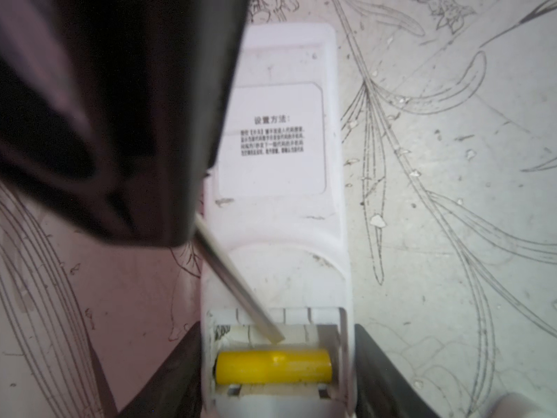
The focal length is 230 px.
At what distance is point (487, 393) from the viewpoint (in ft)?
0.304

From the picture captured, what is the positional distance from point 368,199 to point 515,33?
0.304ft

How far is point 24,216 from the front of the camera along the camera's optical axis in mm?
118

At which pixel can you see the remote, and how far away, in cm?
(282,145), 8.9 cm

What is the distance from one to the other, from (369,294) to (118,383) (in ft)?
0.385

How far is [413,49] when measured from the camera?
10.5 cm

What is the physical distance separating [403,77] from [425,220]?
6.0 cm

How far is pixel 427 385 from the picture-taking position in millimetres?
95

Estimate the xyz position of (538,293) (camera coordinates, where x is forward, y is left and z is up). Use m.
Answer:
(0.093, -0.102, -0.031)

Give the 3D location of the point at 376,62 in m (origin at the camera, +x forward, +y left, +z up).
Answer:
(0.106, -0.045, 0.063)

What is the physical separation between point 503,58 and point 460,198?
6.0 centimetres

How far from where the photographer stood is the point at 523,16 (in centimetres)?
10.1

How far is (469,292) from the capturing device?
0.096 metres

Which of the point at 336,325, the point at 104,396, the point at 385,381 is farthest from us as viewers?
the point at 104,396

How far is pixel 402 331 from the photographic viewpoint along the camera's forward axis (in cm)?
9.7

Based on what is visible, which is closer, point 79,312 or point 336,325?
point 336,325

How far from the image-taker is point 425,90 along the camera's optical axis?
0.338 ft

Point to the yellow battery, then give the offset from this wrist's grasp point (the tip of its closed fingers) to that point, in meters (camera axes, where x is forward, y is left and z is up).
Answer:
[272,365], offset (-0.010, 0.001, -0.003)
